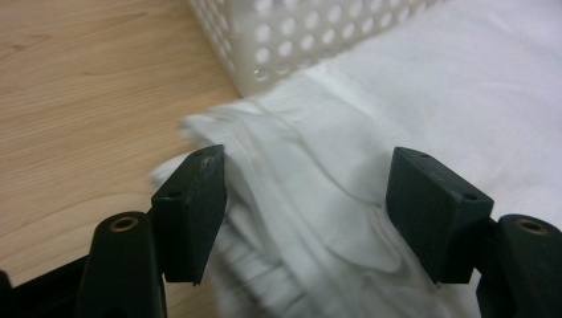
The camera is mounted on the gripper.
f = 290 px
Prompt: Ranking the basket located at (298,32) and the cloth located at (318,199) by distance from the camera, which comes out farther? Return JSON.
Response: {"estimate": "basket"}

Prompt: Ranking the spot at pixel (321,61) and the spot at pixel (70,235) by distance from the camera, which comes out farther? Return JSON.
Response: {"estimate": "spot at pixel (321,61)"}

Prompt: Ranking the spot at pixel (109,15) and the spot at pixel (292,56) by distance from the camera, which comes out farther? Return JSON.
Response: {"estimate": "spot at pixel (109,15)"}

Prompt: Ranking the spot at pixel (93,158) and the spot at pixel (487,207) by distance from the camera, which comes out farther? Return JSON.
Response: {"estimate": "spot at pixel (93,158)"}

